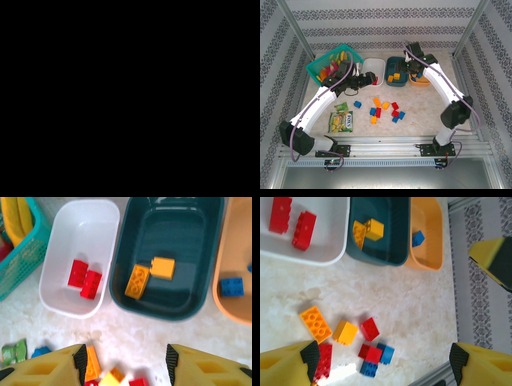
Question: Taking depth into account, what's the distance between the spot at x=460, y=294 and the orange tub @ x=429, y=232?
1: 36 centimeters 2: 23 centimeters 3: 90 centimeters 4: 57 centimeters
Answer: 1

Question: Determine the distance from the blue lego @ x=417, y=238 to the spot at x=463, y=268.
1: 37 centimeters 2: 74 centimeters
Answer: 1

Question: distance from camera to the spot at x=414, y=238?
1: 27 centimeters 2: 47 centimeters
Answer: 2

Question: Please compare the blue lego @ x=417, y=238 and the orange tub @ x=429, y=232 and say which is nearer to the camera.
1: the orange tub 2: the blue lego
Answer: 2

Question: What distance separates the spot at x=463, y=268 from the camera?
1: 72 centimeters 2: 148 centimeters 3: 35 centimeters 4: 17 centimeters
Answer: 1

